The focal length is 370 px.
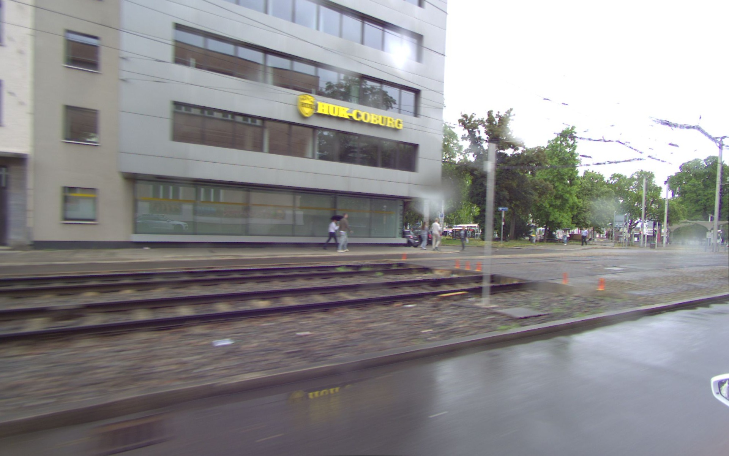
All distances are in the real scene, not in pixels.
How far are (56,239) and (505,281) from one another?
1779 cm

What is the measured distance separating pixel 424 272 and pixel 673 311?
20.3ft

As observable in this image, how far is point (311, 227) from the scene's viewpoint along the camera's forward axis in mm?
21909

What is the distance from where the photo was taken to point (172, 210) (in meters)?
18.1

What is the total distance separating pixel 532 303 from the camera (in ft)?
22.7

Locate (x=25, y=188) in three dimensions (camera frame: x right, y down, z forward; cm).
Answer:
(-1382, -164, 1512)

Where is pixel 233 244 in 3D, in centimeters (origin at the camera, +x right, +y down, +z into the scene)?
(-695, 66, 1939)

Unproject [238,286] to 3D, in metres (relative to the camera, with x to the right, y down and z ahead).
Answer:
(-2.95, 1.22, 8.55)

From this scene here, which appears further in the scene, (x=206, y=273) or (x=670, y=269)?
(x=670, y=269)

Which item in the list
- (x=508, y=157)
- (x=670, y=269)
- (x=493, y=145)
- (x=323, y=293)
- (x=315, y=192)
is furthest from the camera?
(x=508, y=157)

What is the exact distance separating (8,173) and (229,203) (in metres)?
8.47

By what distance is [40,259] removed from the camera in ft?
41.0

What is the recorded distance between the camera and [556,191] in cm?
4313

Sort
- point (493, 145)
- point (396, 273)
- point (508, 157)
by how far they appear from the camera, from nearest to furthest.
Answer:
1. point (493, 145)
2. point (396, 273)
3. point (508, 157)

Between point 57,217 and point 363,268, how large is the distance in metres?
13.7

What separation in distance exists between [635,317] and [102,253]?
55.5 feet

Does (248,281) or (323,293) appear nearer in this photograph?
(323,293)

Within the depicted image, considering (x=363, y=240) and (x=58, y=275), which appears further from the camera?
(x=363, y=240)

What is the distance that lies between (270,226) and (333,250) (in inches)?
163

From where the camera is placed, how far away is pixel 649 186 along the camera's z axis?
7489 cm

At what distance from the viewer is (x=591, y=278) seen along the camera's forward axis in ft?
30.7

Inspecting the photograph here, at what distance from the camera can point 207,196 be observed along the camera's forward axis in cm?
1898

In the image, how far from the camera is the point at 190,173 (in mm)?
15611
